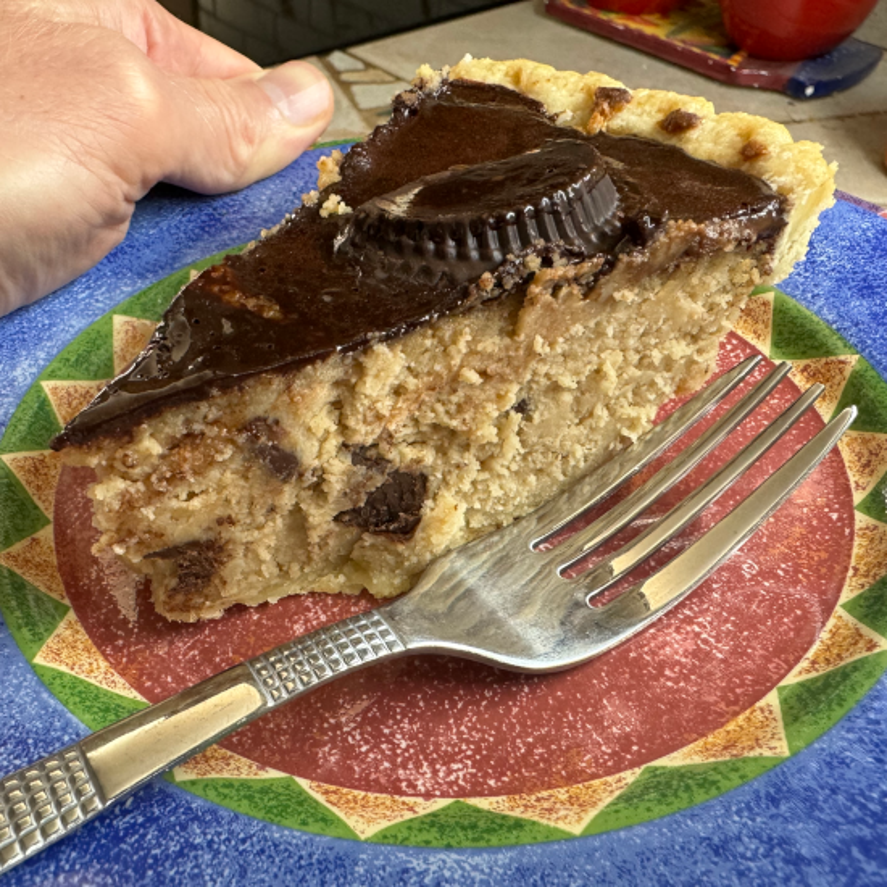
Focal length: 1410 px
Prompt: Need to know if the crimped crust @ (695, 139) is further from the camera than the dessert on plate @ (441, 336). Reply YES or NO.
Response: YES

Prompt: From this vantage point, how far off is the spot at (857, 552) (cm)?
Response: ~20.0 cm

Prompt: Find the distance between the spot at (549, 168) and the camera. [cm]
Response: ~19.6 cm

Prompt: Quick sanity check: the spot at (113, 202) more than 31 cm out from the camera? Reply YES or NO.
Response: NO

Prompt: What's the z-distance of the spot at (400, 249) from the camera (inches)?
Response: ~7.4 in

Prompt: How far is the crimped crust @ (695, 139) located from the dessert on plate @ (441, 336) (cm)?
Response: ~6.0 cm

